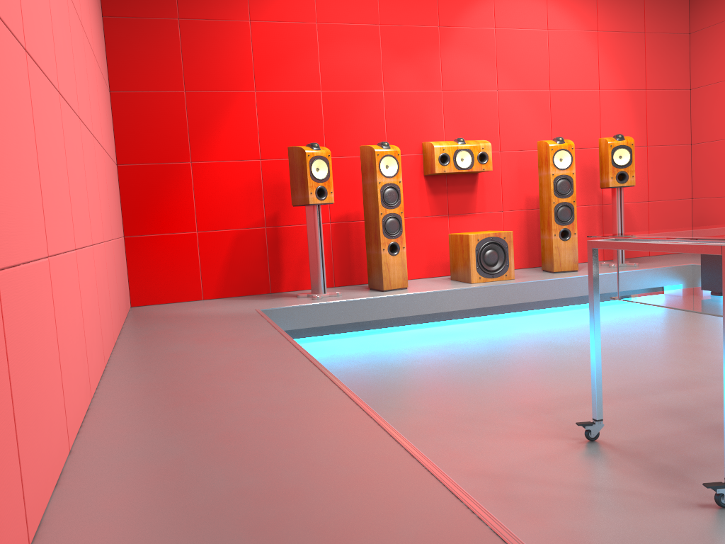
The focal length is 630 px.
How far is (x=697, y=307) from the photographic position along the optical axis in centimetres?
180

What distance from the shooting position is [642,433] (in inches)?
84.9

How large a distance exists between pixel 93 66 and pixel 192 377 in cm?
188

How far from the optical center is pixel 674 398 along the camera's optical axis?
250cm

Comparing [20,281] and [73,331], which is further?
[73,331]

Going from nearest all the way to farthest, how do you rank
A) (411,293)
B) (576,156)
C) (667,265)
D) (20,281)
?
(20,281), (411,293), (667,265), (576,156)

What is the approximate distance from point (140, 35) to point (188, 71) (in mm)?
388

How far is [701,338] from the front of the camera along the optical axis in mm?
3497

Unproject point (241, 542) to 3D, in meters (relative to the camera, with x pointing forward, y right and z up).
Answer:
(1.10, -0.21, -0.47)

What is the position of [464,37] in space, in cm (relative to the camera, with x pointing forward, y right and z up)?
(507, 82, 189)

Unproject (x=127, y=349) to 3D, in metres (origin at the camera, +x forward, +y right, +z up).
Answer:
(2.92, -1.09, -0.36)

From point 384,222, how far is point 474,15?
2015 millimetres

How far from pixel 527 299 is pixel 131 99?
3120 mm

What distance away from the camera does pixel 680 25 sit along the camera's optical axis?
18.7 ft

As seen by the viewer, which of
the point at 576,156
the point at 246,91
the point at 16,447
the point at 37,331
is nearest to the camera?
the point at 16,447

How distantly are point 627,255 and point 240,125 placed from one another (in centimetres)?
360

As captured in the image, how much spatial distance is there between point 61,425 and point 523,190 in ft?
14.7

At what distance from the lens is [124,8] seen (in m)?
4.31

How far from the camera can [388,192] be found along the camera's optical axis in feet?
14.4

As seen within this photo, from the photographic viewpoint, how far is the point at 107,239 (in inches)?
124

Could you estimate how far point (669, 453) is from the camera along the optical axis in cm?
197

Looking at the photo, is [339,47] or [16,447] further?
[339,47]
